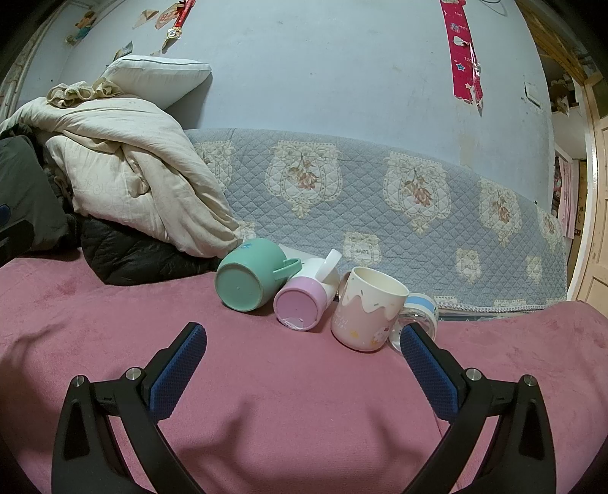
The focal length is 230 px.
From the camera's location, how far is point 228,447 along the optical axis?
0.122m

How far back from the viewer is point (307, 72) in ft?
1.852

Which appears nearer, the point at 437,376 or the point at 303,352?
the point at 437,376

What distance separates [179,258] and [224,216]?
12.6cm

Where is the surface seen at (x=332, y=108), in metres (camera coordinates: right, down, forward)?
(0.083, -0.432, 0.584)

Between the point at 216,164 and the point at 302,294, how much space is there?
483 mm

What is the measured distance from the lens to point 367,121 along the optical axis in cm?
57.8

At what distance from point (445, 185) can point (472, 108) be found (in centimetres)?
36.1

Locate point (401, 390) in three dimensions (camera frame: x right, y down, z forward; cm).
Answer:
(10.8, 14.9, 21.3)

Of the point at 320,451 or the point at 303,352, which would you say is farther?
the point at 303,352

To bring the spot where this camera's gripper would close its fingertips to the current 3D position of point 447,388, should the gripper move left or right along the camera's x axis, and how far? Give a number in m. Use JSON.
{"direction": "right", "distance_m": 0.048}

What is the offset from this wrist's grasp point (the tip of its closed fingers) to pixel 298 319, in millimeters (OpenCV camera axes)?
(-9, 45, 169)

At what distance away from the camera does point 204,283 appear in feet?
1.213

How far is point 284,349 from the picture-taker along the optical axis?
0.257 m

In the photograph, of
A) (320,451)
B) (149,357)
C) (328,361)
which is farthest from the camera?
(328,361)

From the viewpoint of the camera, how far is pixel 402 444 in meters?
0.141

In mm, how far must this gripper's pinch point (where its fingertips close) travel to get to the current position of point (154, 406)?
92

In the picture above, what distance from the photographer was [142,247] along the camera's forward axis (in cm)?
31.5

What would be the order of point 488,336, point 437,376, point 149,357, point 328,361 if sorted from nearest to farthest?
point 437,376
point 149,357
point 328,361
point 488,336

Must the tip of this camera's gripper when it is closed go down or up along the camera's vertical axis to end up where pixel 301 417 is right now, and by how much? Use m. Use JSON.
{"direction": "down", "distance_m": 0.101}

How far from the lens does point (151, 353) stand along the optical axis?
7.18 inches

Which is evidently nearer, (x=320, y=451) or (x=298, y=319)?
(x=320, y=451)

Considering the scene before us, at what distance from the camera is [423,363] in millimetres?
80

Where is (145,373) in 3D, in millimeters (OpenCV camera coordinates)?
(-57, 42, 62)

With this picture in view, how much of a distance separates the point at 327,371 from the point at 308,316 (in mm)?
80

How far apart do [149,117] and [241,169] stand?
285 mm

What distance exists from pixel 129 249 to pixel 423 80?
0.886 meters
